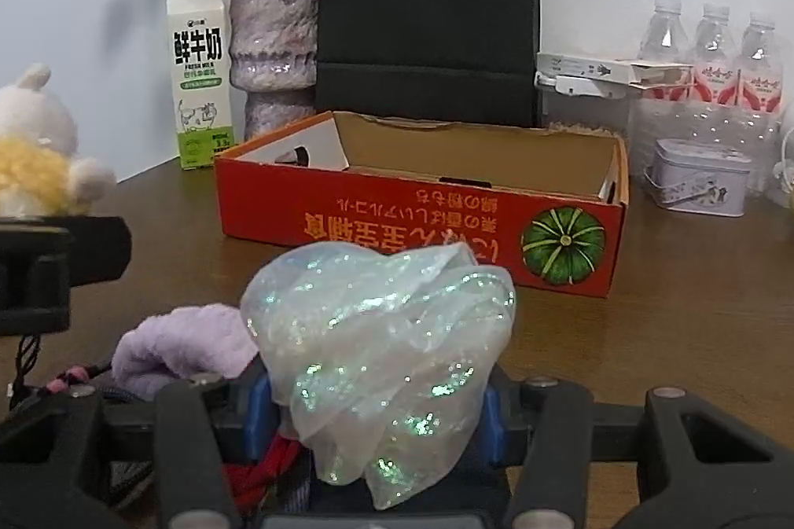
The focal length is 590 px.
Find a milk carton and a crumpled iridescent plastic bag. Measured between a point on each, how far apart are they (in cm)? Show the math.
Milk carton: pixel (200, 75), depth ≈ 67.3 cm
Crumpled iridescent plastic bag: pixel (385, 350), depth ≈ 10.6 cm
Offset in the image plane ≈ 28.8 cm
Depth offset = 67.3 − 10.6 = 56.7 cm
Total distance = √(offset in the image plane² + depth offset²) = √(28.8² + 56.7²) = 63.6 cm
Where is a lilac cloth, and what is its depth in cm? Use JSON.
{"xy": [185, 346], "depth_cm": 24.7}
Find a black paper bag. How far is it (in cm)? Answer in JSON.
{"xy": [428, 12], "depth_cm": 60.4}
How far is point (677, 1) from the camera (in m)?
0.575
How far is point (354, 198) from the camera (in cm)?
43.2
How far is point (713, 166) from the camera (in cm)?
52.9
